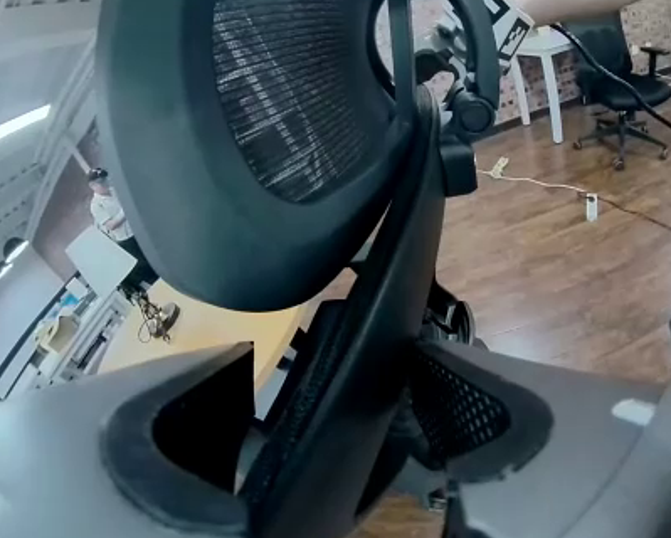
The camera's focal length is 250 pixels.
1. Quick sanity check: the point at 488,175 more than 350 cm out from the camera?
no
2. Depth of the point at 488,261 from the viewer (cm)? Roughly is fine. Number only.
127
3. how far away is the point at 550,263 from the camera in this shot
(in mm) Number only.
1045
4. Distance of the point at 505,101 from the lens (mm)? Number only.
1779
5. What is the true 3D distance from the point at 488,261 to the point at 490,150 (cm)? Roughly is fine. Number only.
128
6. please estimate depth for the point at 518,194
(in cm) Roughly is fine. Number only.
142
